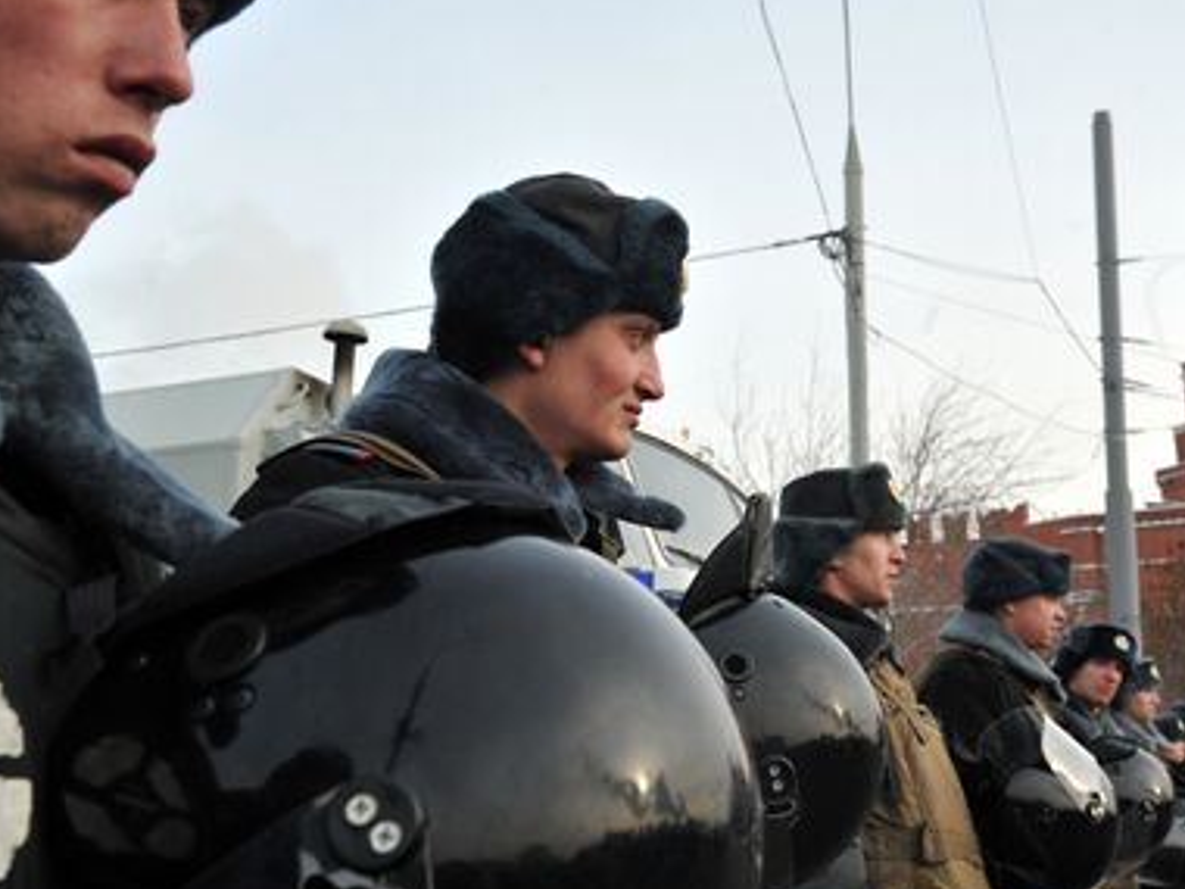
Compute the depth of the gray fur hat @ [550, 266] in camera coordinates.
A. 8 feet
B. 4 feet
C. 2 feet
A. 8 feet
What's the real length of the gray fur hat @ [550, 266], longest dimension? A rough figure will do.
1 foot
